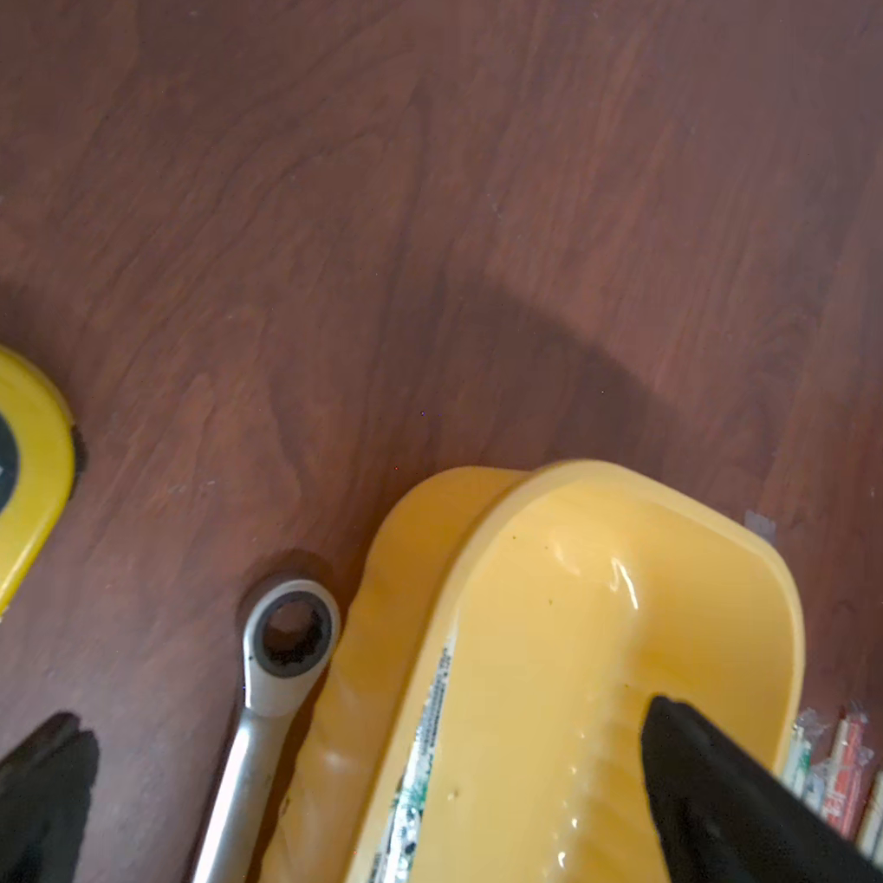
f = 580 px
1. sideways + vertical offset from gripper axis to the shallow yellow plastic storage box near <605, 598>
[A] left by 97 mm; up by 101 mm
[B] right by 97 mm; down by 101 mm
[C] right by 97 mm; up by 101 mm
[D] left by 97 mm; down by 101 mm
B
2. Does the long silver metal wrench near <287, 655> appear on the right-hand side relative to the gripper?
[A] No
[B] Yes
A
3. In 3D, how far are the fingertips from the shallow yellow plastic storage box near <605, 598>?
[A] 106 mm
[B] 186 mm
B
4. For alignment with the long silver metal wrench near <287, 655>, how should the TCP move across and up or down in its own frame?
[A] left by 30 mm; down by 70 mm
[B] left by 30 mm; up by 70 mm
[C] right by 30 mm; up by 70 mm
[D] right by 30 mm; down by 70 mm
A
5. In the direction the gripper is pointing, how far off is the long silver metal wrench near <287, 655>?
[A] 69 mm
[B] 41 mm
A
